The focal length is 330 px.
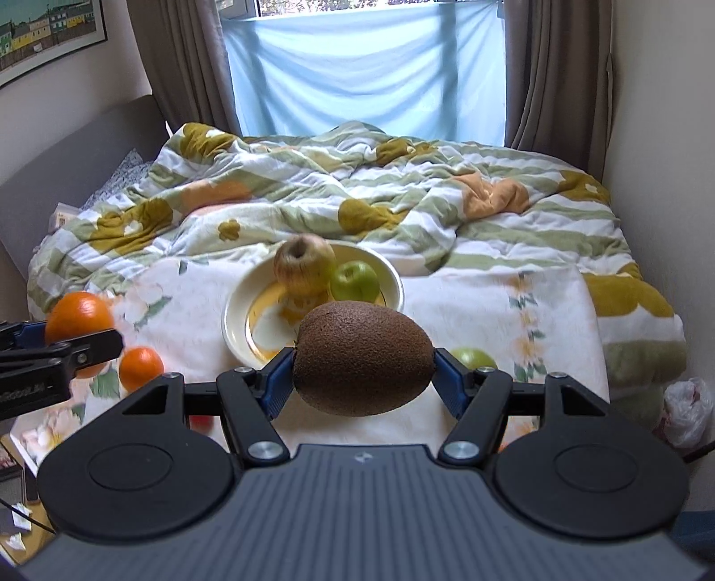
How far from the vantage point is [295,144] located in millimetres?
1331

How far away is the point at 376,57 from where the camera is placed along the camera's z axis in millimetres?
1250

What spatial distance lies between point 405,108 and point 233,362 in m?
1.391

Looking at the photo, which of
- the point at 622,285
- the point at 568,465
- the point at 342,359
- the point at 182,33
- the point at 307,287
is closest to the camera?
the point at 568,465

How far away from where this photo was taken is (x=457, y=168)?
0.956 m

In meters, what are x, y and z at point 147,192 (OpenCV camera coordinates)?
(-0.784, -0.299, 1.014)

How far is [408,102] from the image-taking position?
1.359m

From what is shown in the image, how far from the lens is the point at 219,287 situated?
43.2 cm

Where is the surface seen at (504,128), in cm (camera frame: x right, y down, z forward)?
(66.0, -67.7, 133.7)

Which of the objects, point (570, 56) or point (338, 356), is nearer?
point (338, 356)

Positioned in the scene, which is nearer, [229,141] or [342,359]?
[342,359]

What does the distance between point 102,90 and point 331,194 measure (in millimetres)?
1361

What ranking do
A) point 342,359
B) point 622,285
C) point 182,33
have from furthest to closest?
point 182,33, point 622,285, point 342,359

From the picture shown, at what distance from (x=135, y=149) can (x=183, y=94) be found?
1.185 feet

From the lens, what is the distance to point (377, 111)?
4.653 feet

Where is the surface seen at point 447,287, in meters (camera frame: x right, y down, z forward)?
(0.107, 0.015, 0.404)

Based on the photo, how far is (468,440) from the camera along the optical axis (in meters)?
0.060

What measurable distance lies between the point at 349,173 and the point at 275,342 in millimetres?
838

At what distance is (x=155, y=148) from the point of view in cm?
139.1

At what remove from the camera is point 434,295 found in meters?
0.388

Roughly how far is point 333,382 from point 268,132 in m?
1.747

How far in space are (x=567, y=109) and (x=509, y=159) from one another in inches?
15.41

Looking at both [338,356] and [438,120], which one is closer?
[338,356]
